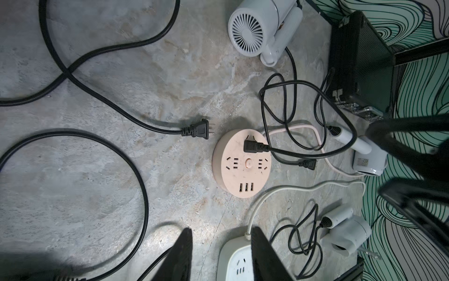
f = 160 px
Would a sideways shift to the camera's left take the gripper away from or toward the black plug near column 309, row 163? away from
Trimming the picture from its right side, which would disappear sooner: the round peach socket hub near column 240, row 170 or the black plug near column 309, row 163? the black plug
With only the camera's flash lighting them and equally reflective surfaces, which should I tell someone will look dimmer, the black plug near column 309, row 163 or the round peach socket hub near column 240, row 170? the black plug
